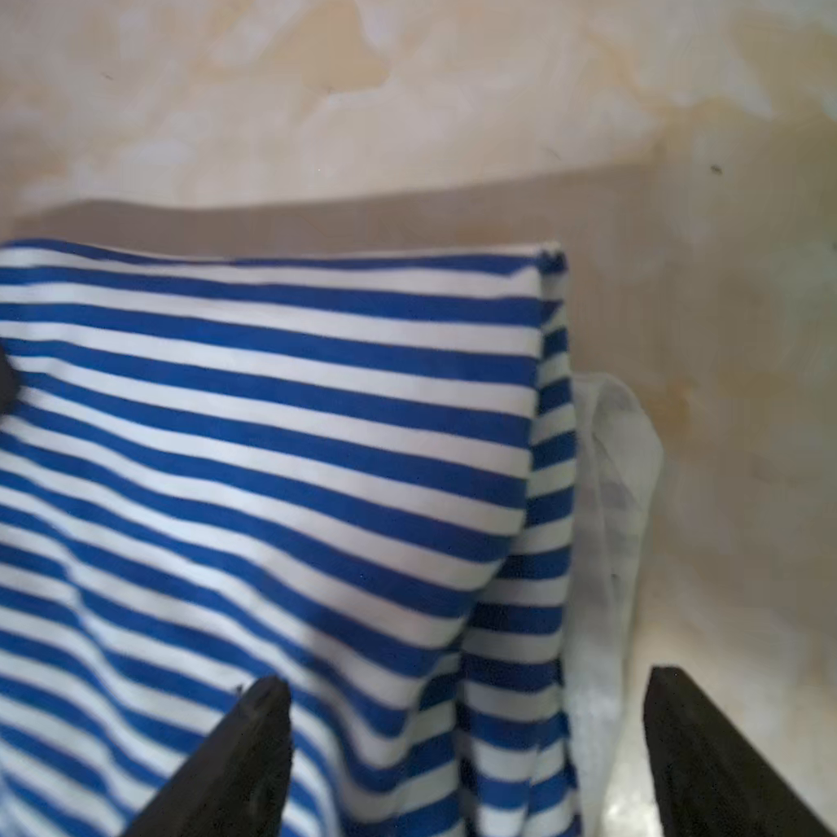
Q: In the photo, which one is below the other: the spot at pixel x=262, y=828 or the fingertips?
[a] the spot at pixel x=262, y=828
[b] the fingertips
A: [a]
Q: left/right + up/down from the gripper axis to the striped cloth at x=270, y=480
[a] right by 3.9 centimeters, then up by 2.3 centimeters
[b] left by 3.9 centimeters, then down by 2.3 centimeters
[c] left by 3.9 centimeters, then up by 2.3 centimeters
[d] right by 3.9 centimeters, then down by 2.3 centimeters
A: [c]
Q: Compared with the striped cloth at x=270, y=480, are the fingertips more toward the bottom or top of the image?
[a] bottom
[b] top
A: [a]
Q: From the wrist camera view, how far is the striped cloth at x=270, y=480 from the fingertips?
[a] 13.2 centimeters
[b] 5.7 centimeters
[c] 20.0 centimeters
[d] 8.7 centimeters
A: [b]
